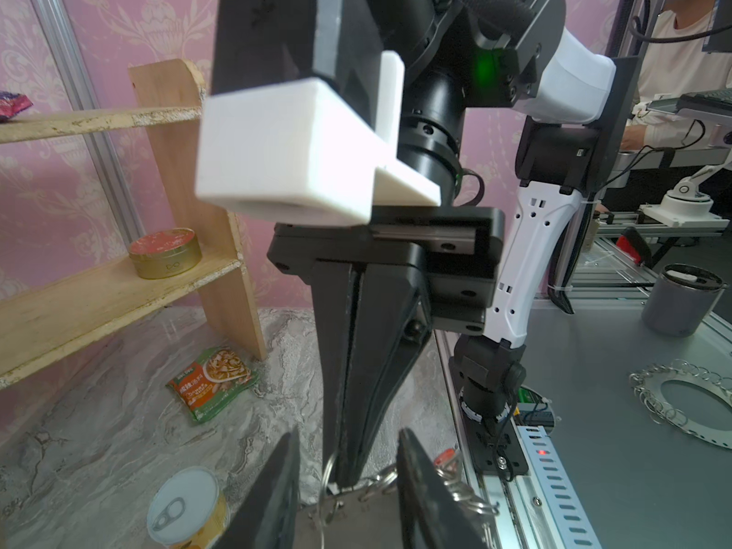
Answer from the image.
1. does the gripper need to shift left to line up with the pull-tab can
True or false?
True.
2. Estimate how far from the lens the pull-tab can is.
~0.35 metres.
